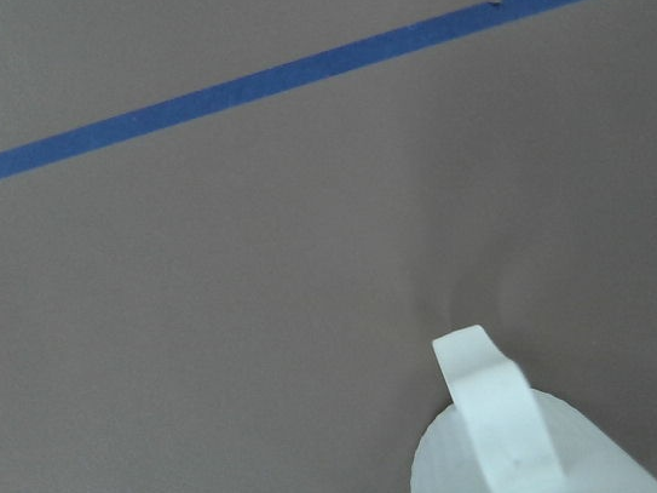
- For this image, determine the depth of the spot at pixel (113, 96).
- 22.2 centimeters
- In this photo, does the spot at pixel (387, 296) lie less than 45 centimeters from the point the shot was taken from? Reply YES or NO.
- YES
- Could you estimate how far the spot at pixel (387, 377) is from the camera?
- 22.1 centimeters
